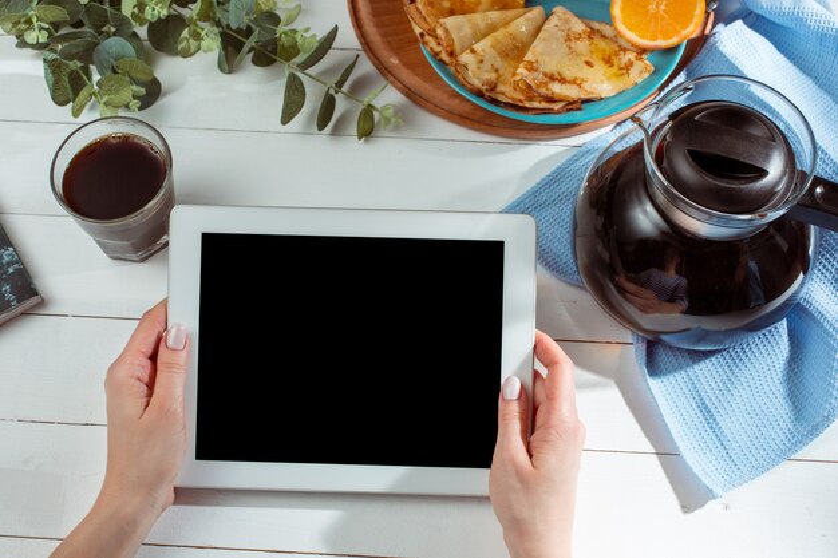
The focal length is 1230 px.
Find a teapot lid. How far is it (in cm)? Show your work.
Location: (726, 157)
Opposite edges: (661, 133), (794, 181)
Span in pixels = √((794 - 661)² + (181 - 133)²) = 141 px
Actual span ≈ 7.6 cm
Depth = focal length · actual span / span in pixels = 1230 · 7.6 / 141 = 66.3 cm
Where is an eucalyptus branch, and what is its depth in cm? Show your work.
Location: (311, 75)
Opposite edges: (224, 31), (380, 110)
Span in pixels = √((380 - 224)² + (110 - 31)²) = 175 px
Actual span ≈ 12.1 cm
Depth = focal length · actual span / span in pixels = 1230 · 12.1 / 175 = 85.0 cm
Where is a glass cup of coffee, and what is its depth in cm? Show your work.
Location: (117, 185)
Opposite edges: (91, 122), (146, 258)
Span in pixels = √((146 - 91)² + (258 - 122)²) = 147 px
Actual span ≈ 9.9 cm
Depth = focal length · actual span / span in pixels = 1230 · 9.9 / 147 = 82.8 cm
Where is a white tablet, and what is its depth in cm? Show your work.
Location: (348, 345)
Opposite edges: (190, 351), (533, 335)
Span in pixels = √((533 - 190)² + (351 - 335)²) = 343 px
Actual span ≈ 22.1 cm
Depth = focal length · actual span / span in pixels = 1230 · 22.1 / 343 = 79.3 cm
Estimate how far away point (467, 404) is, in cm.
78.7
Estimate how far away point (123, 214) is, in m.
0.815
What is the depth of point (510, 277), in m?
0.783
